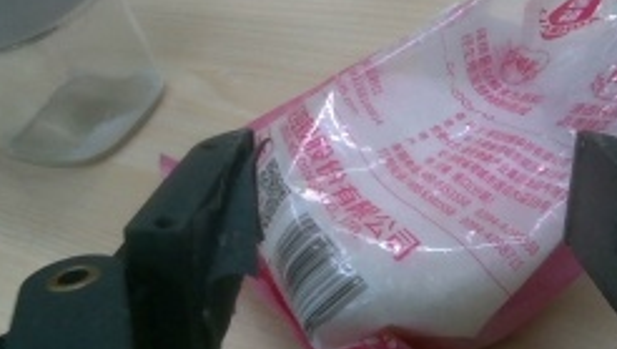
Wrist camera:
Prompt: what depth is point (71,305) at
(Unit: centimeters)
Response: 6.4 cm

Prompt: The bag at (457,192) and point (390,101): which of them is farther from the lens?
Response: Point (390,101)

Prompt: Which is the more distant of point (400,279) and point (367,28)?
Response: Point (367,28)

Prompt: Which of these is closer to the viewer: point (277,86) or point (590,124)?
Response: Point (590,124)

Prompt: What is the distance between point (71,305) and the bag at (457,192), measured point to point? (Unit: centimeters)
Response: 10.1 cm

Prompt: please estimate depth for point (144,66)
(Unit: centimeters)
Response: 25.4 cm

